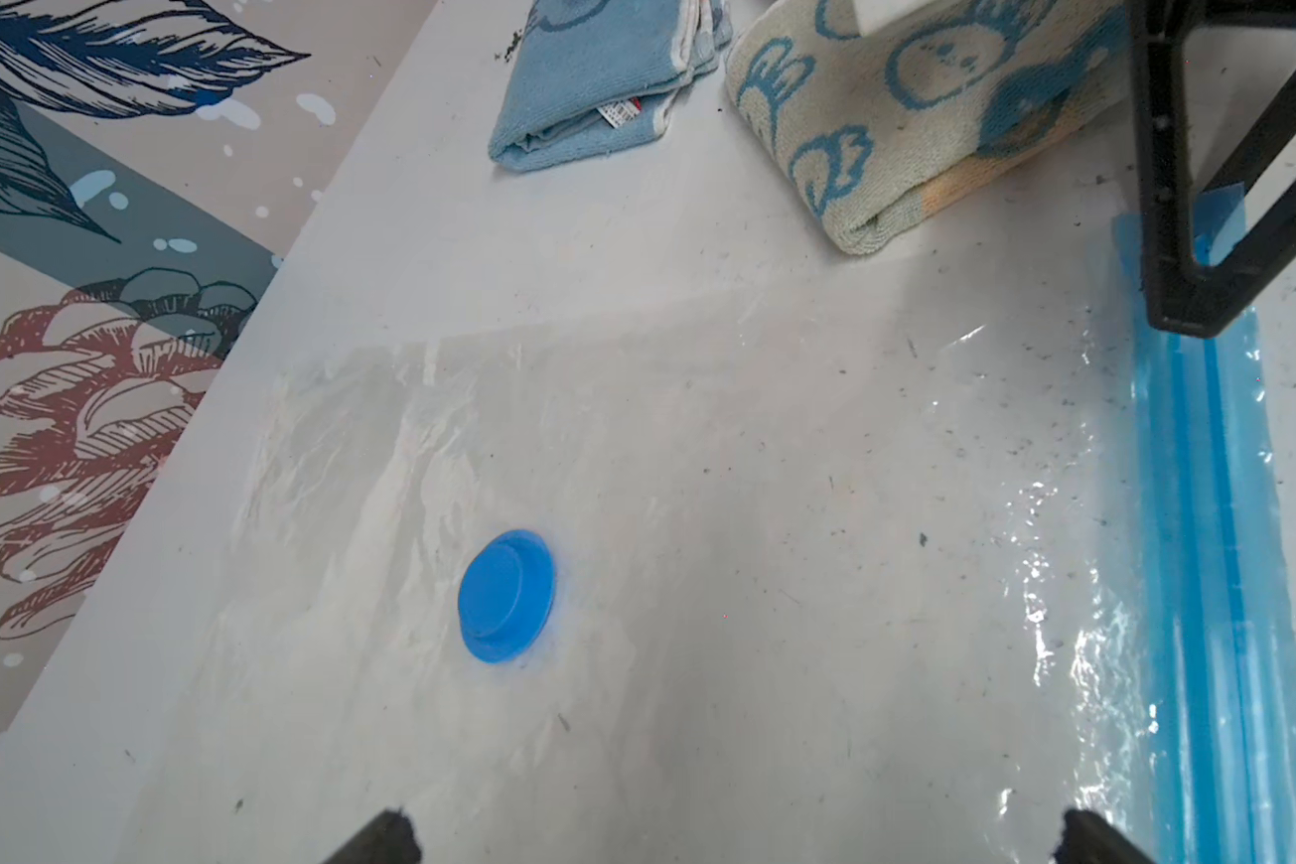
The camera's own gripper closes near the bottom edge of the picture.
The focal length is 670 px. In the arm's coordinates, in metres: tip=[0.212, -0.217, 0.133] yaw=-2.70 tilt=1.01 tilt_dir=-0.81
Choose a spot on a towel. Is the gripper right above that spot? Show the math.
Towel: at (898, 118)
Where the gripper would land: (921, 827)
Gap right in the image ≈ 0.028 m (as if seen from straight overhead; perspective puts the point's pixel left of the landing spot)
Gap up in the image ≈ 0.231 m
Image right, in the arm's axes = (cos(yaw), sin(yaw)) = (cos(-2.70), sin(-2.70)) = (-0.904, -0.427)
Image up, in the arm's axes = (-sin(yaw), cos(yaw)) = (0.427, -0.904)
Move = gap right * image right + gap up * image up = 0.028 * (-0.904, -0.427) + 0.231 * (0.427, -0.904) = (0.073, -0.221) m
Target = tip + move = (0.212, -0.217) + (0.073, -0.221) = (0.285, -0.438) m
Distance to move = sqrt(0.073^2 + (-0.221)^2) = 0.233 m
Lined up (within 0.02 m)? 0.233 >= 0.02, so no
